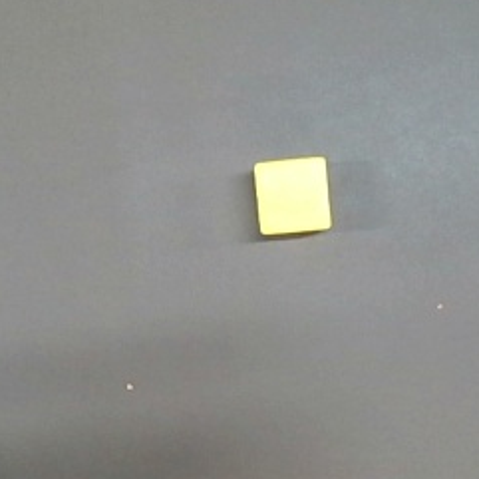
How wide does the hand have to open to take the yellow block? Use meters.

~0.049 meters

